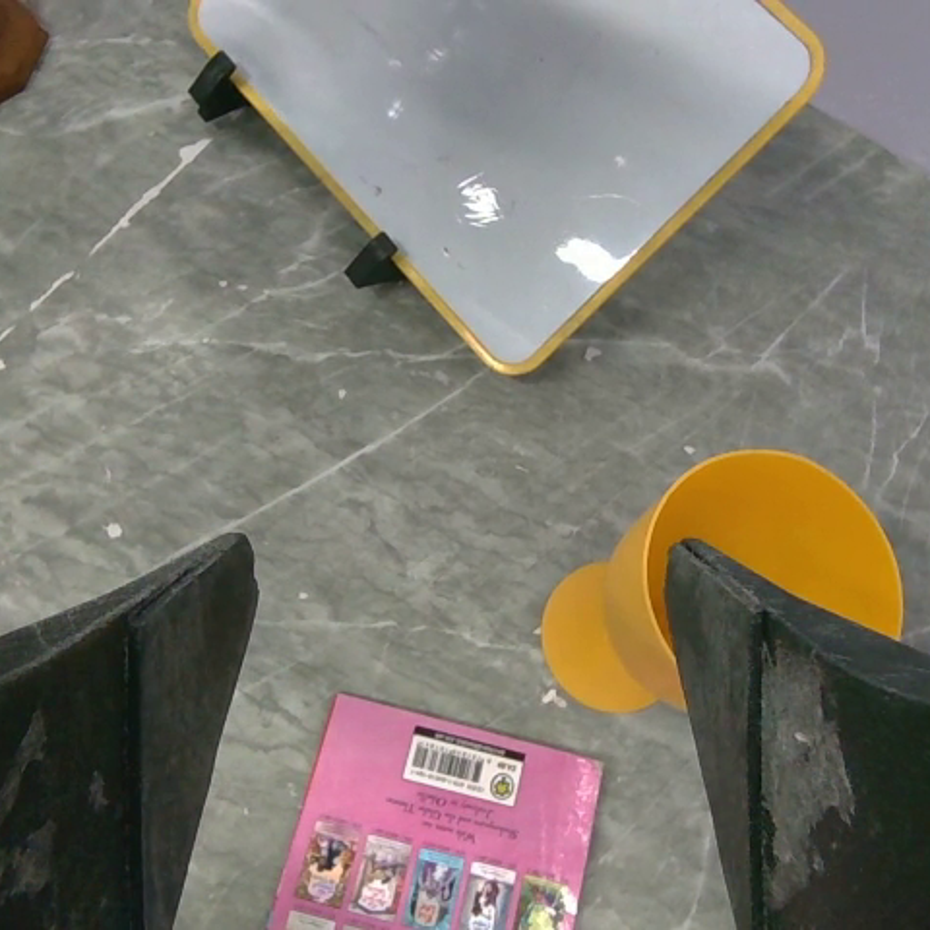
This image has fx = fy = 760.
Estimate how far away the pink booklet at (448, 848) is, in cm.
33.6
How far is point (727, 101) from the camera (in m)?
0.349
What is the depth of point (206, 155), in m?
0.444
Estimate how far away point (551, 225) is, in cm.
38.0
